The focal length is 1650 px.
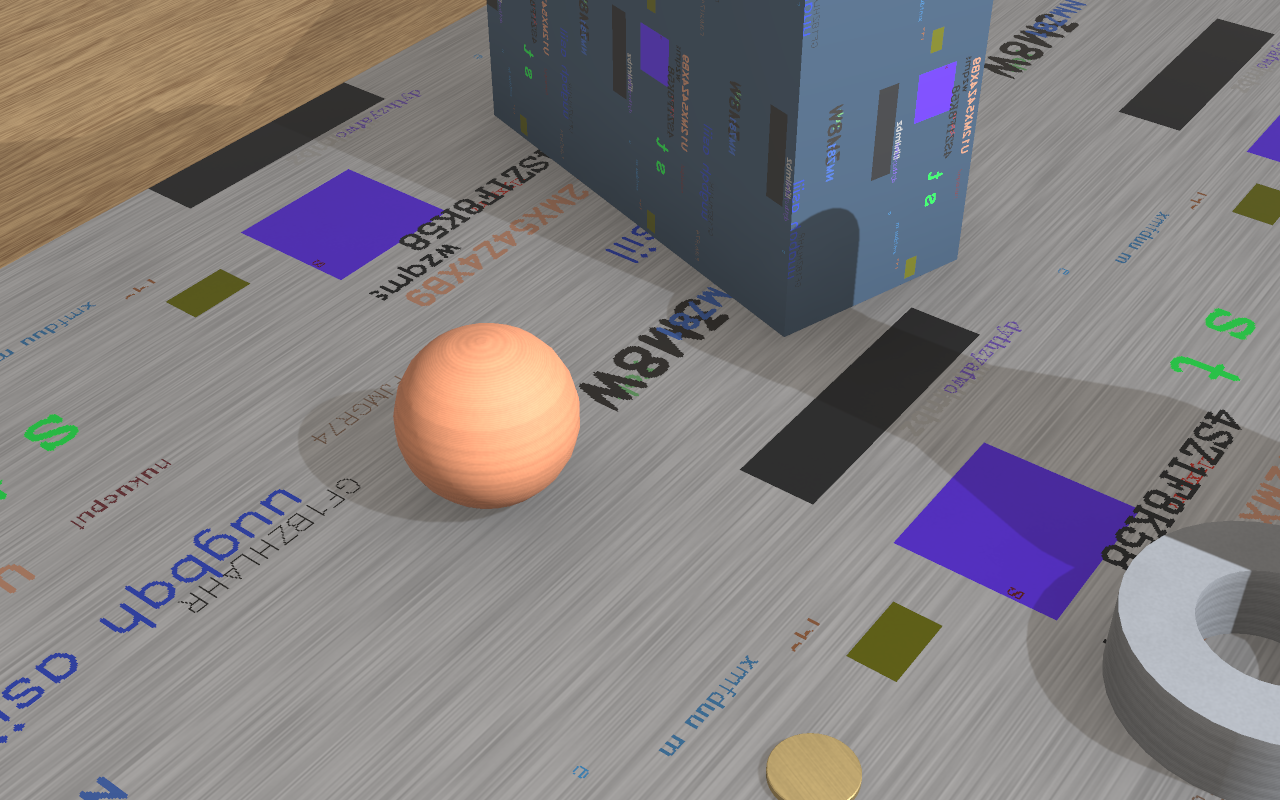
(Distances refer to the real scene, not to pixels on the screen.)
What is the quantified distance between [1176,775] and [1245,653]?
0.04 meters

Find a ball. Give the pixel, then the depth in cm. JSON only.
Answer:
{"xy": [486, 415], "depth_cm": 36.0}

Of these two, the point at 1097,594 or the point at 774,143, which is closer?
the point at 1097,594

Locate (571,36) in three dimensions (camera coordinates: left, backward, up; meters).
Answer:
(0.020, -0.472, 0.104)

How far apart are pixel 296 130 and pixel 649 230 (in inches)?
5.05

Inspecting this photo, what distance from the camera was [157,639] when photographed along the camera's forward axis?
1.169 feet

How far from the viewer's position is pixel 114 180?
1889 millimetres

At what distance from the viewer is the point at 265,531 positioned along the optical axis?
1.254 ft

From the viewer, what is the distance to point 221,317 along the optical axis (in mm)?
448

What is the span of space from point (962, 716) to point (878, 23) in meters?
0.17

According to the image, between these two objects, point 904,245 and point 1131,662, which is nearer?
point 1131,662

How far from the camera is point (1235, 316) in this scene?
0.45 m

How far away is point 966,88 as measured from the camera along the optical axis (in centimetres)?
42.9

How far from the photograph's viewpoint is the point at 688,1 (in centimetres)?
41.7

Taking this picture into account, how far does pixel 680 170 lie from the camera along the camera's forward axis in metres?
0.45

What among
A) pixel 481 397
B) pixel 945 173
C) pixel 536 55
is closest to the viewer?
pixel 481 397

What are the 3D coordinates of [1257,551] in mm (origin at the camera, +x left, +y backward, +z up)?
(-130, -349, -32)

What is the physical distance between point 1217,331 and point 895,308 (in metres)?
0.09
